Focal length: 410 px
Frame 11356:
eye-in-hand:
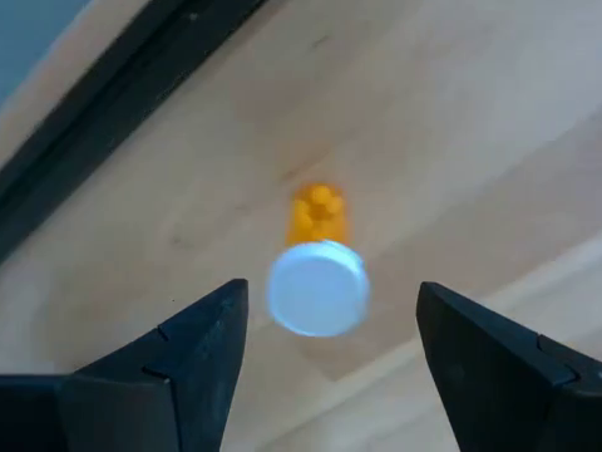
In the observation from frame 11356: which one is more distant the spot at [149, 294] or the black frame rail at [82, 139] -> the spot at [149, 294]
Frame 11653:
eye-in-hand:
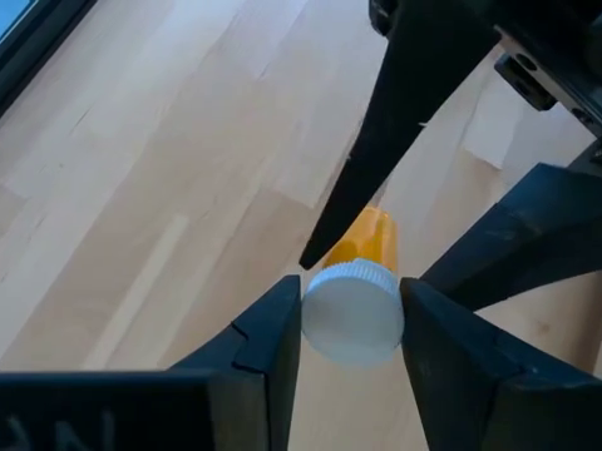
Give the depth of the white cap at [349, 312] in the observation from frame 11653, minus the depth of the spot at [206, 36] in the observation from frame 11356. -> -3.7 centimetres
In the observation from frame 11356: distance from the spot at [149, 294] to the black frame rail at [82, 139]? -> 7.7 centimetres
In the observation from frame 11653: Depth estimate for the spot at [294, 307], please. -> 8.7 centimetres
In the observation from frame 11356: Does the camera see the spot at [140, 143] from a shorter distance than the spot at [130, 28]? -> nope
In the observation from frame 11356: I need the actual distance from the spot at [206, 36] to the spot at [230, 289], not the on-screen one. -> 9.2 centimetres
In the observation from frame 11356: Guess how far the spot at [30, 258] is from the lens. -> 18.7 centimetres
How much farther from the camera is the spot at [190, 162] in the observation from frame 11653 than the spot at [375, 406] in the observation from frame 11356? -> 12.8 centimetres
